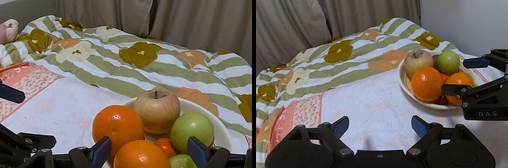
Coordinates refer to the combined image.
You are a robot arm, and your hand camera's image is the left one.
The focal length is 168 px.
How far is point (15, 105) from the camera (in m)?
0.279
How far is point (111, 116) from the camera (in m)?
0.189
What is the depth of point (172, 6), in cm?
114.1
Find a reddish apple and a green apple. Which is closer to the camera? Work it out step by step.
Reddish apple: pixel (157, 113), depth ≈ 23.5 cm
Green apple: pixel (192, 130), depth ≈ 19.3 cm
Depths: 19.3 < 23.5
Answer: green apple
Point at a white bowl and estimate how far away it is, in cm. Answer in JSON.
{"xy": [222, 127], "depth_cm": 25.7}
